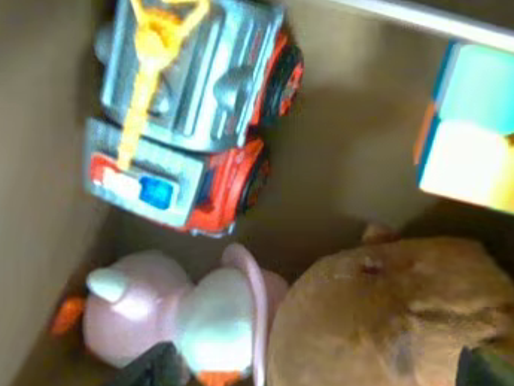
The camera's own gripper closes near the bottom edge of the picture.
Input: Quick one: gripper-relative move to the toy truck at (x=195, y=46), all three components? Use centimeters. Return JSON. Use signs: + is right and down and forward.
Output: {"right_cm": -3.8, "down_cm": -5.1, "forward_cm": 7.5}
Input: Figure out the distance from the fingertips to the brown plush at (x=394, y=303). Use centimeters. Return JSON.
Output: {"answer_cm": 6.6}
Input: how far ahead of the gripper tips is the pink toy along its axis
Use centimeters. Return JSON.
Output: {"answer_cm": 9.1}
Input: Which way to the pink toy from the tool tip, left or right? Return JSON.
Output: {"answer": "left"}
